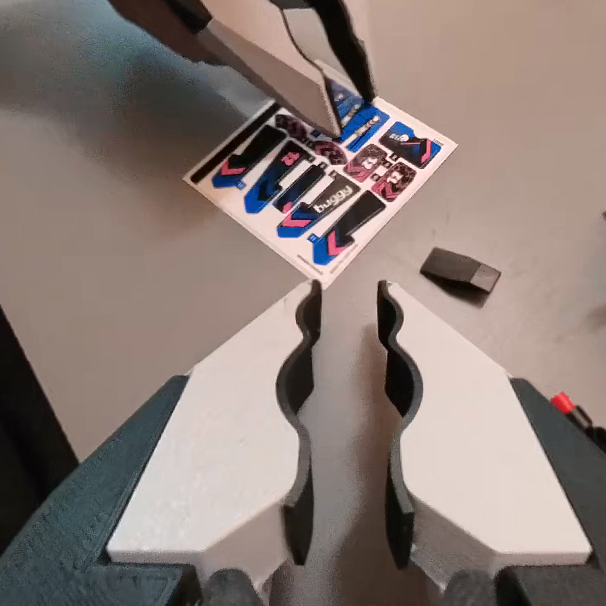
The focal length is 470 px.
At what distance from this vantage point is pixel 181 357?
0.572 ft

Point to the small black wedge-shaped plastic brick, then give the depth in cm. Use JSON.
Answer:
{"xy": [460, 267], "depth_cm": 16.7}

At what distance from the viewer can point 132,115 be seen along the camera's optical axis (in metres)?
0.222

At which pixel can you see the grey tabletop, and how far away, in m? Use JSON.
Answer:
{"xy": [546, 107], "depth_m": 0.197}

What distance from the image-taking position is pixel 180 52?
0.662ft

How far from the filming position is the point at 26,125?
0.744 feet

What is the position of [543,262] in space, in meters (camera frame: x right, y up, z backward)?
(0.093, 0.015, -0.170)

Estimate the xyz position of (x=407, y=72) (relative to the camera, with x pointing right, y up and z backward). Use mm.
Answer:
(49, 103, -214)

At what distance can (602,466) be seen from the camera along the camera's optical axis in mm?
69

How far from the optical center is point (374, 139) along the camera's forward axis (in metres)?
0.201

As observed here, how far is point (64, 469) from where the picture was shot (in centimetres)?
16.5

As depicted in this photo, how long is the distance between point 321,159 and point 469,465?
157mm

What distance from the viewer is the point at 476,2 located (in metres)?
0.225
